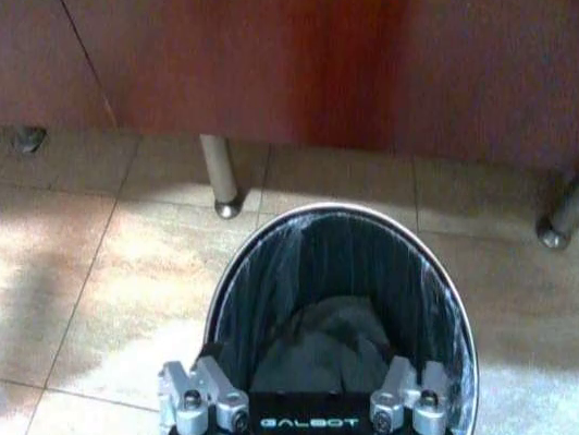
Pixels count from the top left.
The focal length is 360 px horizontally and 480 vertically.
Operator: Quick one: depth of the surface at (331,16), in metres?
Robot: 0.378
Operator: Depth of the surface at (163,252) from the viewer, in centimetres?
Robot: 63.1
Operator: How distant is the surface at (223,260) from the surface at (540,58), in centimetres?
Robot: 48.8
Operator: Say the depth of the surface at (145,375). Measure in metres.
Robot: 0.534
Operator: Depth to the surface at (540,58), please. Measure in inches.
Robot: 14.7
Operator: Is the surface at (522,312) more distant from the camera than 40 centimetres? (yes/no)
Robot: Yes.
